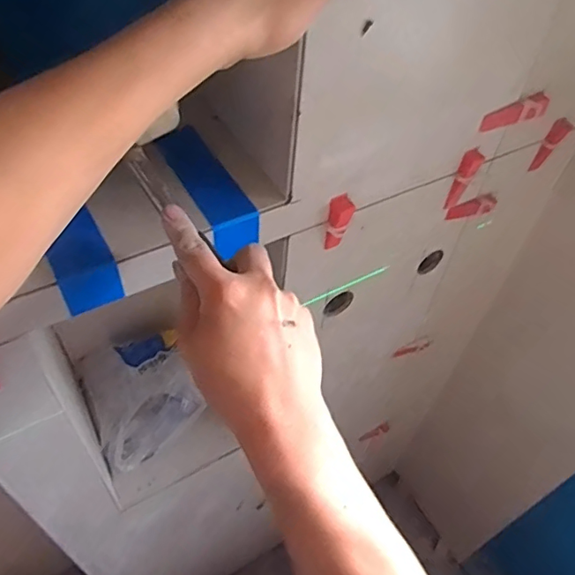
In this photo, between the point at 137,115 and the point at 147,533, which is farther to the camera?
the point at 147,533

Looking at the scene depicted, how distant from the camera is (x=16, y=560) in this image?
48.50 inches

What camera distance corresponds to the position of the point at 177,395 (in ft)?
2.444

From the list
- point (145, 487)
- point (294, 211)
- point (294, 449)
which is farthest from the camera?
point (145, 487)

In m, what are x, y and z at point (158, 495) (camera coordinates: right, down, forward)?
(-0.186, 0.299, 0.760)

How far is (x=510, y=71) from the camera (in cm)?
49.1

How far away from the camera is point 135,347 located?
0.780 metres

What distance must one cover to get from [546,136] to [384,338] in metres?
0.361

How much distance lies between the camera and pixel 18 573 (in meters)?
1.267

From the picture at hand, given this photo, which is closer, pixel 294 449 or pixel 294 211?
pixel 294 449

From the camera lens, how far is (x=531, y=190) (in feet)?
2.242

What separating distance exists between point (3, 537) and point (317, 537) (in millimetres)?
1118

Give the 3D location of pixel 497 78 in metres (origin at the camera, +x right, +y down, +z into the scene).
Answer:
(0.205, -0.203, 0.490)

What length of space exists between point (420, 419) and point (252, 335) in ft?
3.496

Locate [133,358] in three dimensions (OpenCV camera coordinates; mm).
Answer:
(-228, 105, 772)

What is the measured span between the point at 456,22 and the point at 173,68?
0.946ft

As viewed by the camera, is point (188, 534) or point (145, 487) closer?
point (145, 487)

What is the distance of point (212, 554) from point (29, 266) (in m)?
1.078

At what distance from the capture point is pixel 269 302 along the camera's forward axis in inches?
12.76

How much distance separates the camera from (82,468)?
0.598m

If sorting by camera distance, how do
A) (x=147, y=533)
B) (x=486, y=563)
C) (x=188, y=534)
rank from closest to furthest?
(x=147, y=533) < (x=188, y=534) < (x=486, y=563)

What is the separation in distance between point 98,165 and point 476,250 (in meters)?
0.600

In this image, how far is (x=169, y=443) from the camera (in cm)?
75.2
